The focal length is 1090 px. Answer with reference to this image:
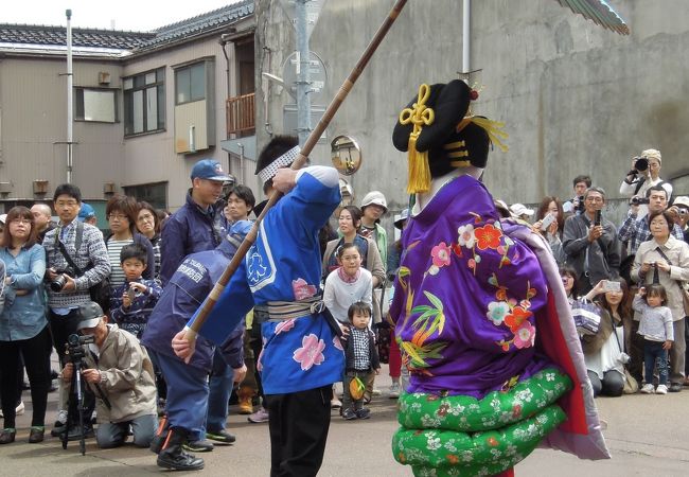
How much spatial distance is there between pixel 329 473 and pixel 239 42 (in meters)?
21.6

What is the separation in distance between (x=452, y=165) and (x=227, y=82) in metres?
24.0

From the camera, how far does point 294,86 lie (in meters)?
10.6

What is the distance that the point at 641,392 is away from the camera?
1021cm

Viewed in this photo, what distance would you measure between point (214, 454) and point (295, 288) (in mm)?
2800

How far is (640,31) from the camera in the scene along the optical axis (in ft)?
51.9

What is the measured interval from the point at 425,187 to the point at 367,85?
59.2 ft

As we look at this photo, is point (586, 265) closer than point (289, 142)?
No

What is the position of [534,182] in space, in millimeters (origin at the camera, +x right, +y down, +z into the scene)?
(3126, -914, 17906)

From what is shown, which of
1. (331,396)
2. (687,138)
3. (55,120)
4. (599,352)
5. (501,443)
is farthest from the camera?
(55,120)

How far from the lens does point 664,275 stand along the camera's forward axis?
10680 millimetres

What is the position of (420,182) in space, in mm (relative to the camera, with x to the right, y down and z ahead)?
(313, -230, 4504)

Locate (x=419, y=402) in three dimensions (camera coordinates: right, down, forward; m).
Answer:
(0.30, 0.66, 4.41)

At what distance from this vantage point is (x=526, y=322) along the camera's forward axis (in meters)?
4.32

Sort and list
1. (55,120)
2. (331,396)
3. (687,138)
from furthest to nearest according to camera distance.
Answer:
(55,120)
(687,138)
(331,396)

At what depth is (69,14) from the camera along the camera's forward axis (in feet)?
99.5

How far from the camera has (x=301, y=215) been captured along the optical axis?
5.21 metres

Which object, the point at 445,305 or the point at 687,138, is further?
the point at 687,138

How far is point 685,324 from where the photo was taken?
1080cm

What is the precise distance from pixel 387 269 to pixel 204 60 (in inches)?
711

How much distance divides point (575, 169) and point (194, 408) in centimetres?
1128

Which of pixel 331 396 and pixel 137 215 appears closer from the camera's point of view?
pixel 331 396

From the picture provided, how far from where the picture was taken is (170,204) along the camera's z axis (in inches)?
1206
